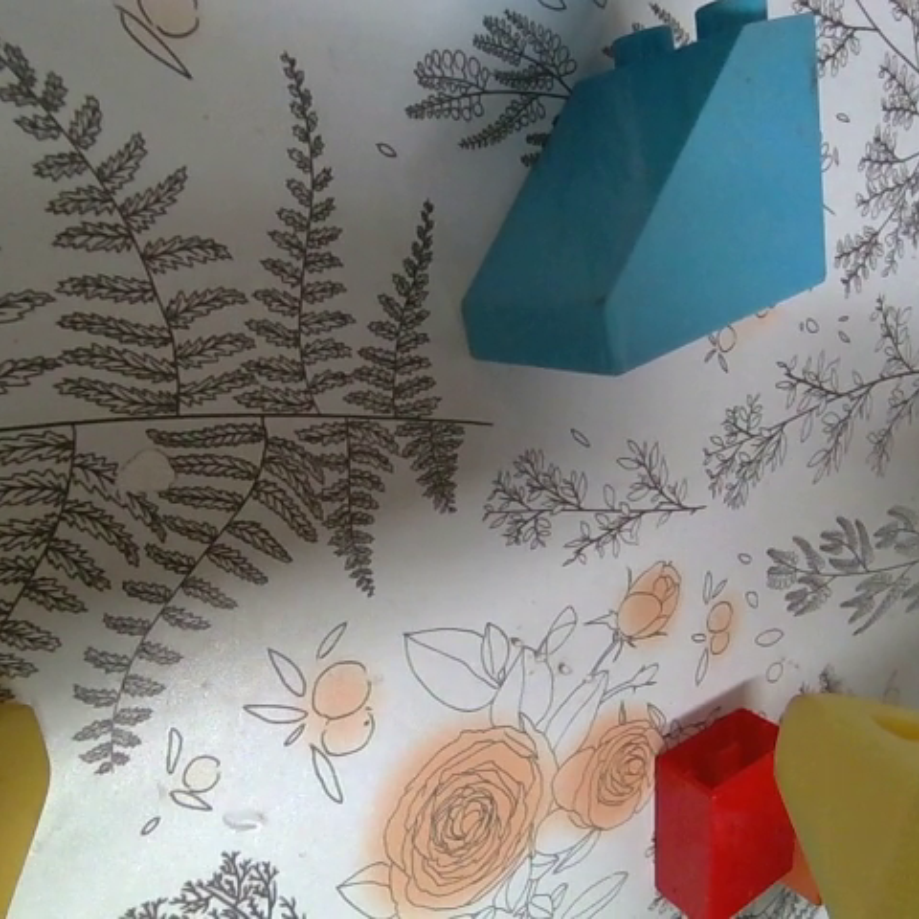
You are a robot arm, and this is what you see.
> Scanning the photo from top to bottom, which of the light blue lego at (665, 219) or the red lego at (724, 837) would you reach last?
the red lego
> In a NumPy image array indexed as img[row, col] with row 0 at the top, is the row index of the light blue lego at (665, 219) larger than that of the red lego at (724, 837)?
no
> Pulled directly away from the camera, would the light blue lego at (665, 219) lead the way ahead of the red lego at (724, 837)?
no
